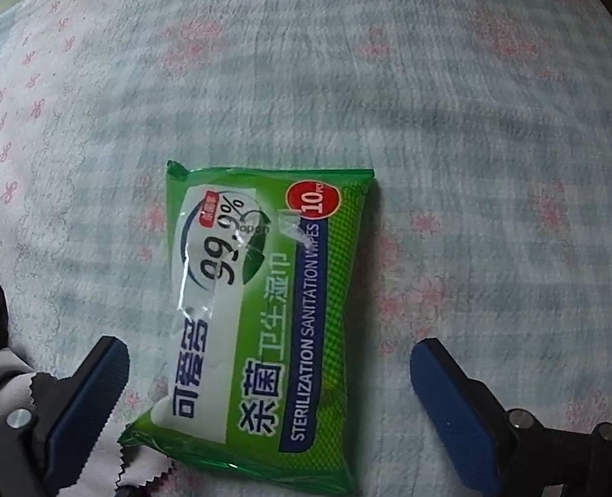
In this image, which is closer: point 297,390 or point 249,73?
point 297,390

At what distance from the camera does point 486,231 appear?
12.6 cm

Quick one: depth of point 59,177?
15.6 cm

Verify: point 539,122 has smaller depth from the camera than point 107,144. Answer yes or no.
yes

